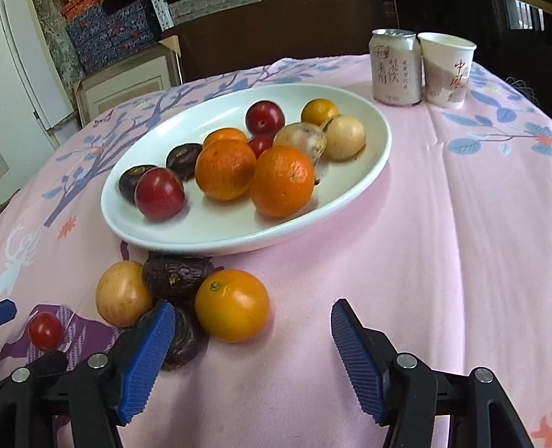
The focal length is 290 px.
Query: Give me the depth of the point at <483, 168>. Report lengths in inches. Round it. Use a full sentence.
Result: In camera coordinates, the point at <483, 168> has a depth of 8 inches.
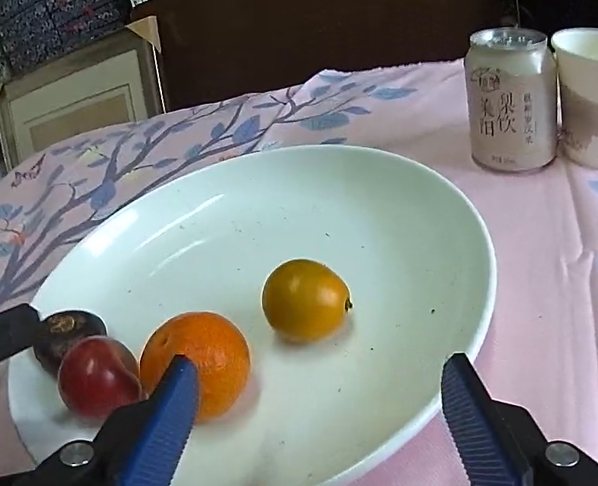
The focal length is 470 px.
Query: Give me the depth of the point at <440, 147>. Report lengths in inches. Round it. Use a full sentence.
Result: In camera coordinates, the point at <440, 147> has a depth of 14 inches.
